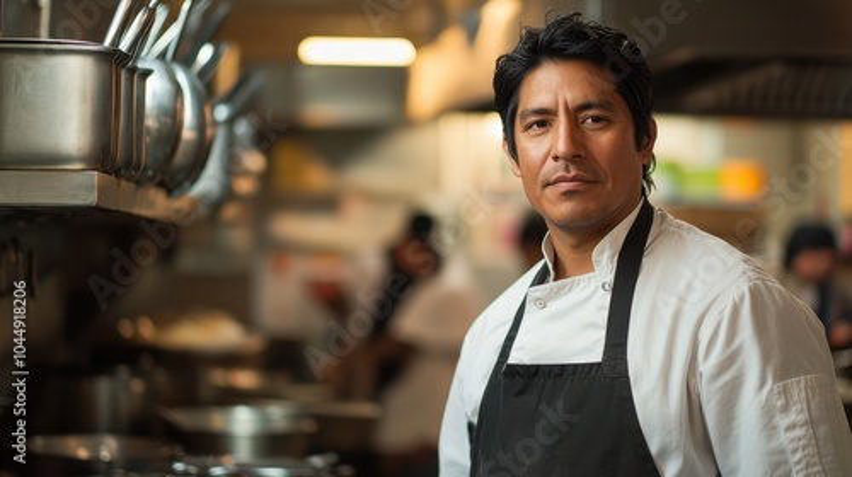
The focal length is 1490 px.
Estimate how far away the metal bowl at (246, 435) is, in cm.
351.8
